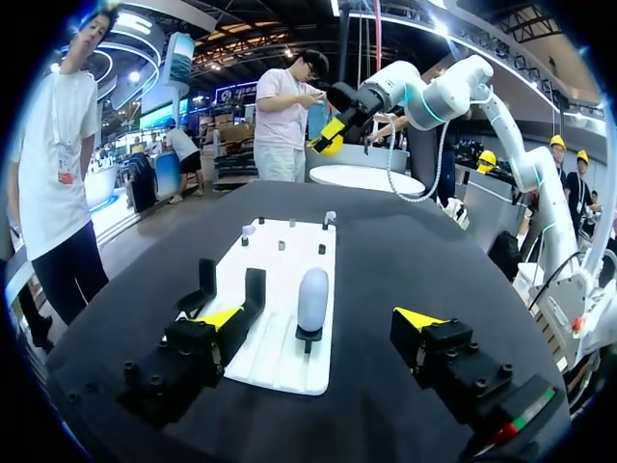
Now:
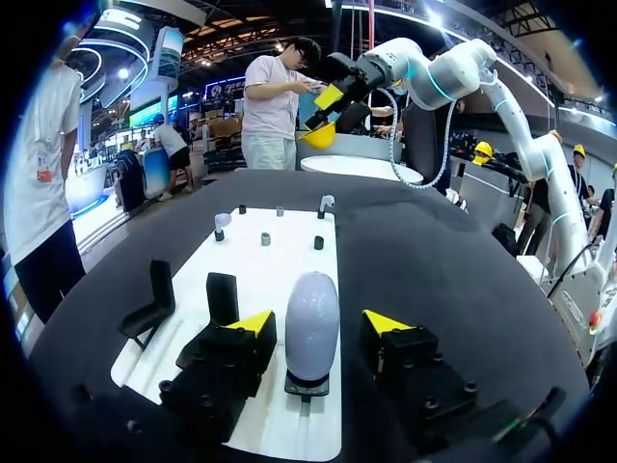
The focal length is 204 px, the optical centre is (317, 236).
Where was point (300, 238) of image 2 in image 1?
[308, 245]
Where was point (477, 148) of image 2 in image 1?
[481, 156]
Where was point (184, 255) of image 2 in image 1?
[216, 256]
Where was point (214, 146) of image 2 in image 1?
[225, 151]
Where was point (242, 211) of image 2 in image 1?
[261, 222]
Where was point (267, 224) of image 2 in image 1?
[282, 233]
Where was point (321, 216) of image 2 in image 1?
[325, 228]
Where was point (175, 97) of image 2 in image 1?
[186, 101]
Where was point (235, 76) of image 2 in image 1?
[245, 81]
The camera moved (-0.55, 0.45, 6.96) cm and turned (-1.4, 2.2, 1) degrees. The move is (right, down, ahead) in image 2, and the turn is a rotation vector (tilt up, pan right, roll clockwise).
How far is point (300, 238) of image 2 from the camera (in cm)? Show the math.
Match in image 1: (308, 245)
Lens distortion: small
Without the rotation = (308, 245) rotated by (1.4, -2.2, -1) degrees = (300, 240)
Shift in y = 240 - 238 = 2 px, too small to triangulate
Depth: about 23.7 cm
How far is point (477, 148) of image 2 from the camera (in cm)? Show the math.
Match in image 1: (481, 156)
Lens distortion: too large to triangulate
Depth: about 141.8 cm
